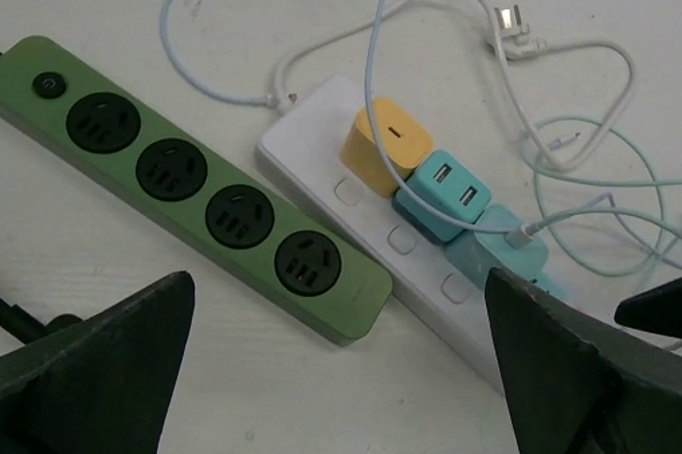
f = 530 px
* **tool tip to the light blue plug @ [439, 182] (centimetres):** 13.6
* **TCP to the green power strip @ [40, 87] along tool axis (centimetres):** 14.5
